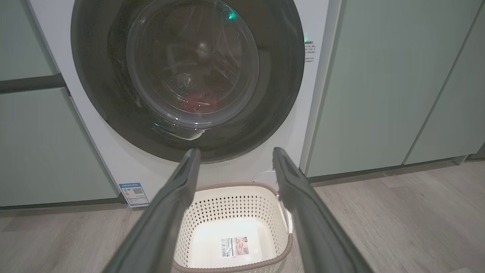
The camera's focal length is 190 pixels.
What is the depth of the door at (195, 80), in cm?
40.8
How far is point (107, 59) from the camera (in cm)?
37.4
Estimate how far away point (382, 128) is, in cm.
59.8
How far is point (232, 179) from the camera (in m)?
0.625
